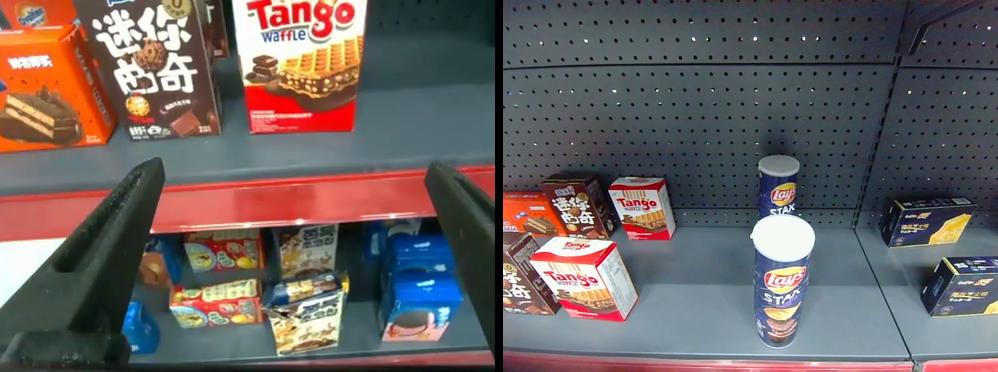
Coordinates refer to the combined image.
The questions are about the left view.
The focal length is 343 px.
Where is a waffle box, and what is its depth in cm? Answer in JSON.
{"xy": [301, 62], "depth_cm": 27.8}
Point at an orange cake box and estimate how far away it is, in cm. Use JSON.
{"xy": [10, 88], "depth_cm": 28.7}
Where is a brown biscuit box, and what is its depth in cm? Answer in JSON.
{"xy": [150, 67], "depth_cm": 27.7}
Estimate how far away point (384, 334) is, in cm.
56.5
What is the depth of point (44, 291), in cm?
7.3
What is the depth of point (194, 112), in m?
0.308
